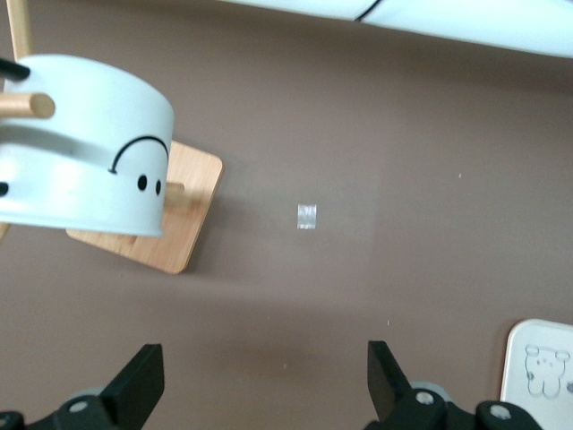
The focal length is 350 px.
What is the Euclidean distance between the spot at (x=411, y=322) and the cup @ (x=83, y=148)? Give it in centimetres. Leave out the unit.
41.8
How far off is the cup @ (x=83, y=148) from whoever took this picture? Give it in centimetres. Leave out the unit.
17.0
depth from camera for the spot at (x=259, y=122)
Give it in centimetres. Leave out the unit.
46.4
Is the spot at (x=411, y=322) at less than 60 cm from the camera?
yes
What depth does the camera see the spot at (x=125, y=86) at? Give it in centimetres. Leave out the unit.
18.3
